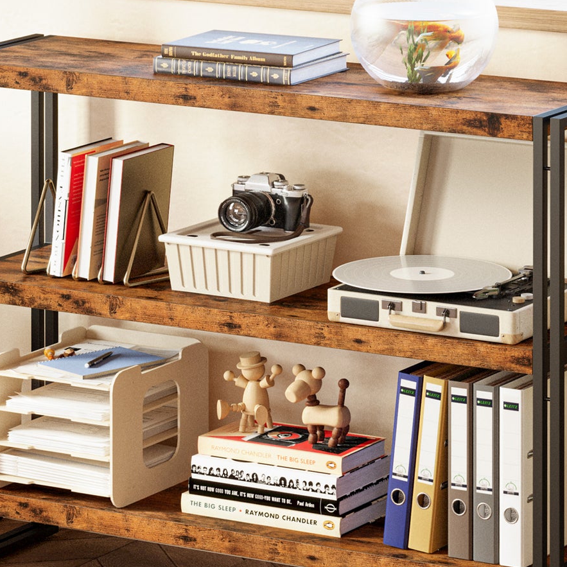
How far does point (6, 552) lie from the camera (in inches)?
221

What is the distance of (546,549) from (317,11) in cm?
118

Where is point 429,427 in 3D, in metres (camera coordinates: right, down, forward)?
(0.25, 0.24, 4.80)

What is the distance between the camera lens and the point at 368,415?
545 centimetres

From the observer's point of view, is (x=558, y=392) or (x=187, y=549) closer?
(x=558, y=392)

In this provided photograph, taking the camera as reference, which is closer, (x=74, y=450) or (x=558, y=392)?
(x=558, y=392)

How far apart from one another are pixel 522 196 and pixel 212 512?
0.80m

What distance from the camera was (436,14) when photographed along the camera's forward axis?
180 inches

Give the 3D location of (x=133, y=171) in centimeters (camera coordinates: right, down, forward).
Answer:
(-27, -20, 513)

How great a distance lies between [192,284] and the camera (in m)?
5.02

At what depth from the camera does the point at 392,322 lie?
463 centimetres

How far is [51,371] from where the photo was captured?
17.2ft

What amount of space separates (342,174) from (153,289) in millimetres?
473

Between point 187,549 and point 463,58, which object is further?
point 187,549

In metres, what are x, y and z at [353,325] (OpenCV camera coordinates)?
(0.12, 0.07, 4.67)

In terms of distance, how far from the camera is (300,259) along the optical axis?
5032 millimetres

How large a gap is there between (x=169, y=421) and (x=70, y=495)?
0.26 meters

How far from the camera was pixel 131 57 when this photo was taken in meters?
5.12

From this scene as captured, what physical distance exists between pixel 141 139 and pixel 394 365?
0.69m

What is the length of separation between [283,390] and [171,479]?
0.97 ft

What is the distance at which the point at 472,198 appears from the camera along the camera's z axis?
5035mm
